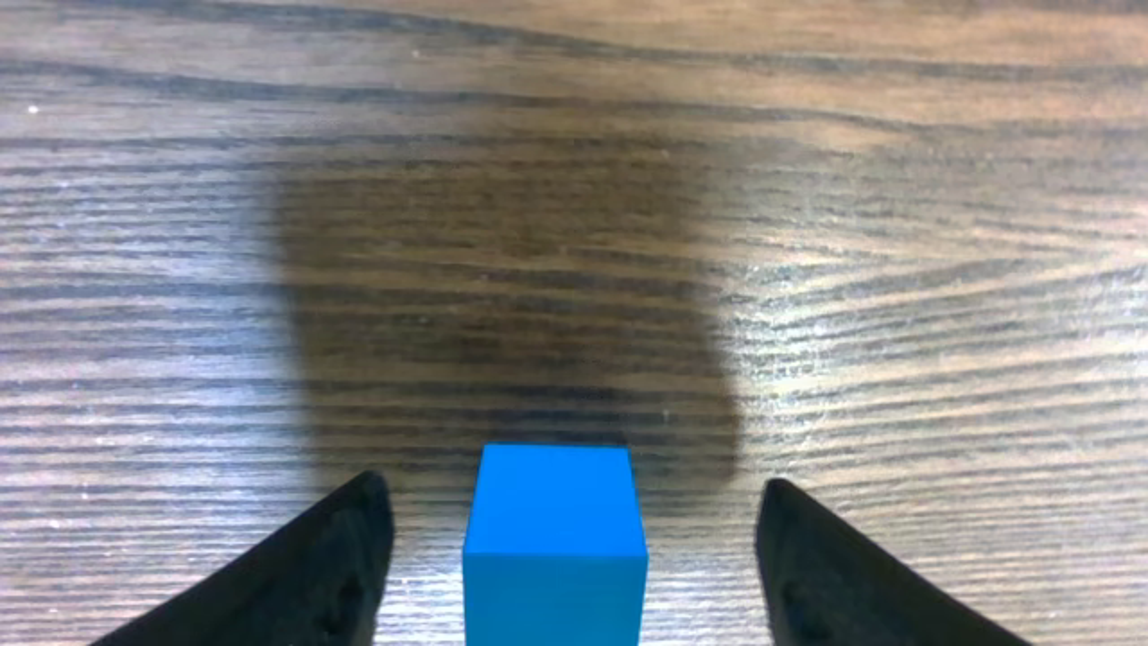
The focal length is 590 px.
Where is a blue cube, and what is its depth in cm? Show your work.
Pixel: (556, 557)
Endpoints: (465, 545), (644, 545)
Span in the image = 644 - 465 = 179 px
Physical span ~ 2.5 cm
Depth = focal length * physical span / span in the image = 590 * 2.5 / 179 = 8.2 cm
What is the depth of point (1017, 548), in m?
0.115
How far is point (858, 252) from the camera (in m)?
0.092
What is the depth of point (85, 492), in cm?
10.4
